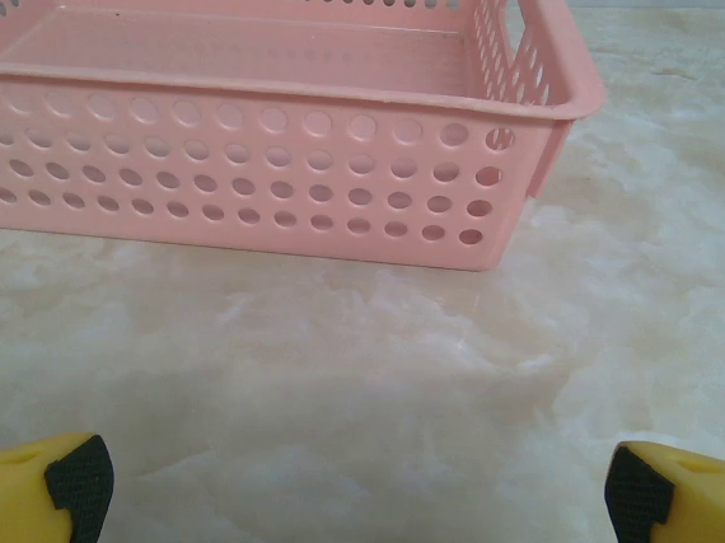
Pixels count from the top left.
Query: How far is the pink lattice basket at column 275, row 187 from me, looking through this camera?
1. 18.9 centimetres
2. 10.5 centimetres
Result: 1
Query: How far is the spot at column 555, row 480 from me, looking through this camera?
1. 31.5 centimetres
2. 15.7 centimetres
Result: 2
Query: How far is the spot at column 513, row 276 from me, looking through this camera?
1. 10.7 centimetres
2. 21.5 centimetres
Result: 2
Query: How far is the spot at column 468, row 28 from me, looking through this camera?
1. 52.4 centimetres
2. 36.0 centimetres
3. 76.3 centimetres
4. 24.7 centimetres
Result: 2
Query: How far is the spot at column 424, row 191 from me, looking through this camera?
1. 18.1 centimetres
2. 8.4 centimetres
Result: 1
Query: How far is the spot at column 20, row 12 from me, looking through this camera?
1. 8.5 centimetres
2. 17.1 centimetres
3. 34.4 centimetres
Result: 3
